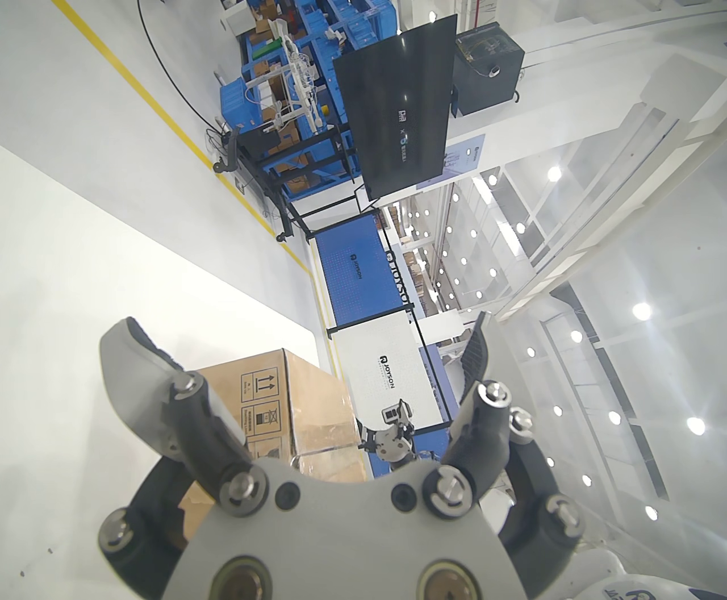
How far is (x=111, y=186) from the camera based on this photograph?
1039 mm

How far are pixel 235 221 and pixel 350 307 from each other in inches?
72.27

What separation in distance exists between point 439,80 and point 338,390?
2411 mm

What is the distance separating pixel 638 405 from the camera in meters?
3.851

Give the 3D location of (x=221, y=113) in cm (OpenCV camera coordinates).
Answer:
(-114.9, -173.9, 238.6)

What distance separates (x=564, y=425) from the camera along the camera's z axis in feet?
16.337

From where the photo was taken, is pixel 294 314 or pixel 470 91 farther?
pixel 470 91

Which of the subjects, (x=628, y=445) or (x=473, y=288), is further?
(x=473, y=288)

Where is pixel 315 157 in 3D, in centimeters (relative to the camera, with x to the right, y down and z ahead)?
(-32.5, -148.4, 271.5)

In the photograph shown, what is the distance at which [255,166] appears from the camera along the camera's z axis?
7.578ft

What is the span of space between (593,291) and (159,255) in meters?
6.163

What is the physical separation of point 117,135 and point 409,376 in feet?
9.953

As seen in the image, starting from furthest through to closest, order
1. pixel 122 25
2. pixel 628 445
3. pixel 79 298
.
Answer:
pixel 628 445
pixel 122 25
pixel 79 298

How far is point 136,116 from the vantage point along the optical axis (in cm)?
129.7

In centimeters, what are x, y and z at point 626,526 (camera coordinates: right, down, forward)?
(463.1, 369.0, 392.2)

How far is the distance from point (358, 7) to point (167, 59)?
3169 mm

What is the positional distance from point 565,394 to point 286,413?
639.7 centimetres

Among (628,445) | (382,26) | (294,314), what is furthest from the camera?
(628,445)

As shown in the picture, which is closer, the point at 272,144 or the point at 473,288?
the point at 272,144

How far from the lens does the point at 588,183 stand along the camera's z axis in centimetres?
388.5

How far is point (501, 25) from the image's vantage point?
11.214ft

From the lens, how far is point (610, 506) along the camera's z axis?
13.741 feet

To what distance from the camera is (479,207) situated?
5.121 metres
